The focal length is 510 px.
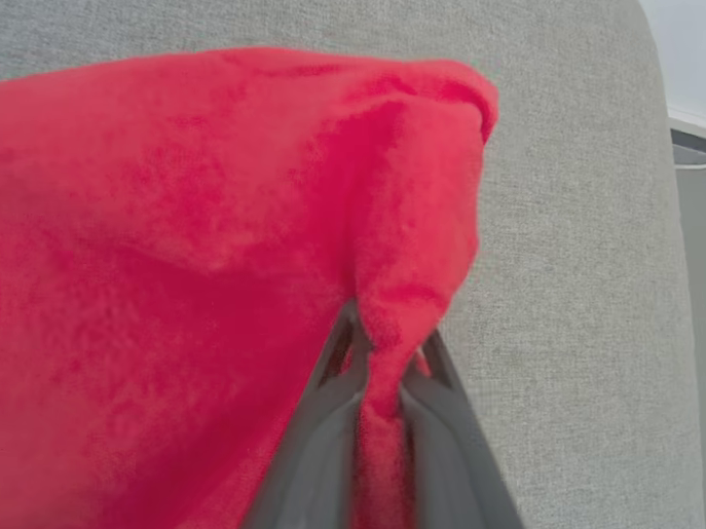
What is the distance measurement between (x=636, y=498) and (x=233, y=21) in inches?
11.08

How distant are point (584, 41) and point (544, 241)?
138 millimetres

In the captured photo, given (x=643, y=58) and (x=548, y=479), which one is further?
(x=643, y=58)

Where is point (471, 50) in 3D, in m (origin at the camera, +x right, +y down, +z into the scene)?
(0.059, -0.107, 0.246)

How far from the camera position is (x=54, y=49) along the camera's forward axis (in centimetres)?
18.0

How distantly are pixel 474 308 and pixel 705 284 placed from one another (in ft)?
2.635

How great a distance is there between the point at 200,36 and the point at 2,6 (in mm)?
65

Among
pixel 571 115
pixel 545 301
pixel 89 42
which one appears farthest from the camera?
pixel 571 115

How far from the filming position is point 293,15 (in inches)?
8.45

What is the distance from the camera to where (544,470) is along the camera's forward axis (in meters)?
0.215

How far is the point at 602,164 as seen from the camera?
0.264 metres

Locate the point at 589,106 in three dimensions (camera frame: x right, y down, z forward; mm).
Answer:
(132, -89, 270)

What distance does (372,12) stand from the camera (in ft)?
0.753

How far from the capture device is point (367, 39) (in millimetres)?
224

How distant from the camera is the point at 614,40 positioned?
296mm

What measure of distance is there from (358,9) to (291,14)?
0.108 feet

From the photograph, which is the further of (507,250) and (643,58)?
(643,58)

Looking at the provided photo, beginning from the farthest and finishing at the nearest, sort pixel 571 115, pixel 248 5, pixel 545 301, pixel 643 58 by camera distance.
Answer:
pixel 643 58, pixel 571 115, pixel 545 301, pixel 248 5

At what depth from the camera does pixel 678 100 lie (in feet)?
1.962

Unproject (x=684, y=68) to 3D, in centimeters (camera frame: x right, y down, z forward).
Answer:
(37.8, -22.5, 53.4)

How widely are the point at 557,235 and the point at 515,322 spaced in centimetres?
5.2

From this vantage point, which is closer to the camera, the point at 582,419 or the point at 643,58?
the point at 582,419

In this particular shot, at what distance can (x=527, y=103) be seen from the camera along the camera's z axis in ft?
0.824
